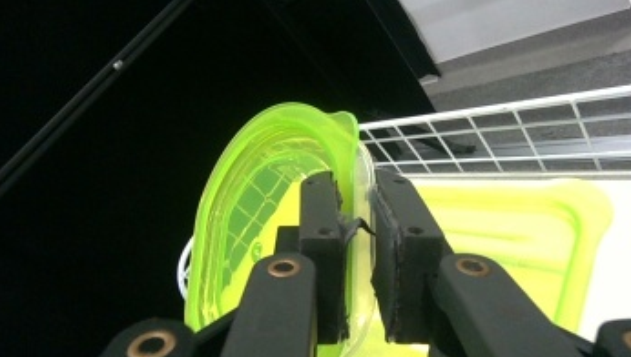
Q: Verify: the point at <321, 224> has smaller depth from the camera than the point at <17, 274>.
A: yes
Q: Which has the larger distance to the camera, the point at <97, 292> or the point at <281, 86>?
A: the point at <281, 86>
Q: camera to the point at <68, 281> distance pls
Measure in cm. Round it. Spell it out.
A: one hundred centimetres
Q: Between the point at <188, 186> and the point at <24, 150>, which is further from where the shot was taken?
A: the point at <188, 186>
Q: What is the distance between the point at <188, 186> and the point at <24, 150>, measured point to point in cm? Round it. Spell it out.
A: forty-one centimetres
Q: What distance is there between the point at <321, 224> and the point at <281, 86> in cm? Round it. Spell it out.
A: one hundred thirty-five centimetres
